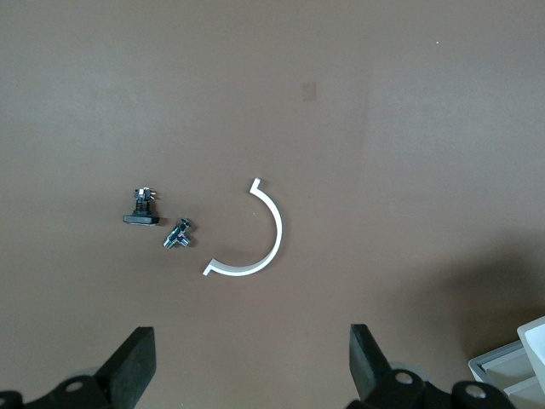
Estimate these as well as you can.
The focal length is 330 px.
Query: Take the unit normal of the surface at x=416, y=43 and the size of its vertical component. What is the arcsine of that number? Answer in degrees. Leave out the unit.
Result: 90
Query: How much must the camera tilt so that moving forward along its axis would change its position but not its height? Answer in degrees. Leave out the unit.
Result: 81
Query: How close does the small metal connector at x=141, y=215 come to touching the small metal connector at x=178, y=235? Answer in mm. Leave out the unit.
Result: 29
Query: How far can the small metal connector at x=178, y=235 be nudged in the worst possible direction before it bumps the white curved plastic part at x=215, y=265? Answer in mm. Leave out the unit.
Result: 49
